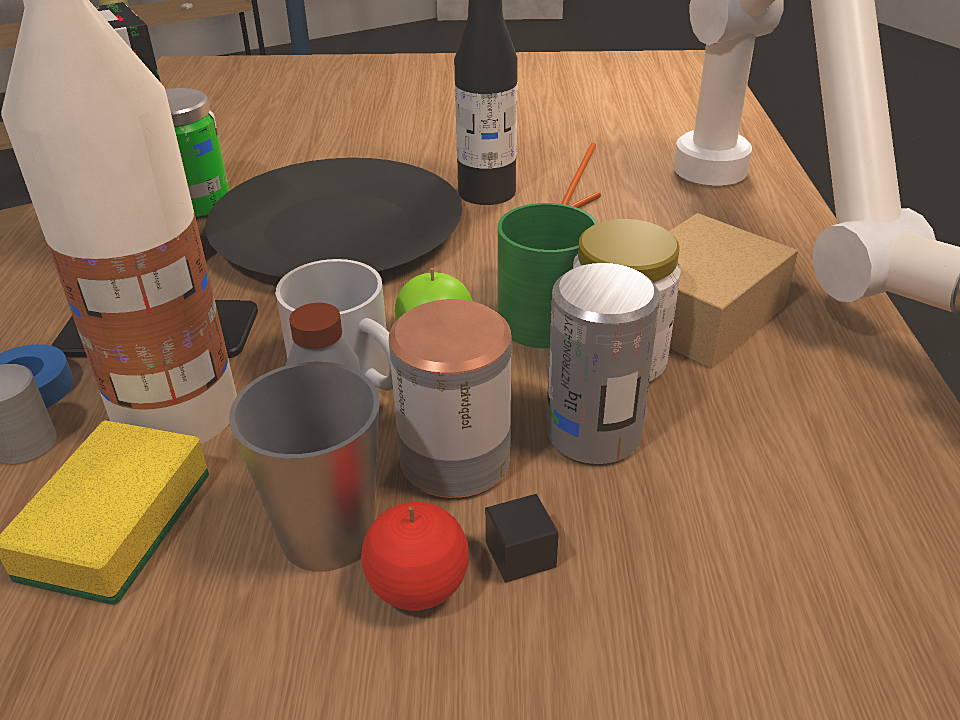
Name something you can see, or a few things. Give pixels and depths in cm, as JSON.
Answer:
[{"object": "block", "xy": [521, 537], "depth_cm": 49.8}, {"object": "mug", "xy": [535, 267], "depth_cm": 65.2}]

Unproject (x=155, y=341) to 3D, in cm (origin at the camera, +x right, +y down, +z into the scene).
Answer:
(-20.4, -1.2, 55.2)

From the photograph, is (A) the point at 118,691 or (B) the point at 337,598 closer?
(A) the point at 118,691

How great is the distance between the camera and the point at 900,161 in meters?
2.52

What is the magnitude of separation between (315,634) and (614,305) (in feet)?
0.84

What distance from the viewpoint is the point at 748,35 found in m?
0.84

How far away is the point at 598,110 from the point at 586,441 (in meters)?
0.63

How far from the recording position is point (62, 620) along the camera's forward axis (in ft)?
1.63

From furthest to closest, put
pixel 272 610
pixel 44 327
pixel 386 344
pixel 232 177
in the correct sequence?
1. pixel 232 177
2. pixel 44 327
3. pixel 386 344
4. pixel 272 610

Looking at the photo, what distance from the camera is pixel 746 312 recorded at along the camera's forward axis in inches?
26.64

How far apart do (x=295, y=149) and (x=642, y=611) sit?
27.74 inches

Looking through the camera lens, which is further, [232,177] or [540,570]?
[232,177]

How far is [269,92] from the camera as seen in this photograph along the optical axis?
3.771 ft

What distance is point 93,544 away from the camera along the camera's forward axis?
49.6cm

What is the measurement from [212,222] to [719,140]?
51.0 cm

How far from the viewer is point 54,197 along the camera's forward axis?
0.49 meters

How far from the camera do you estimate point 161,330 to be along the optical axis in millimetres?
550

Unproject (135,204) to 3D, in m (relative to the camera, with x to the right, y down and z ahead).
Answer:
(-0.196, -0.089, 0.500)
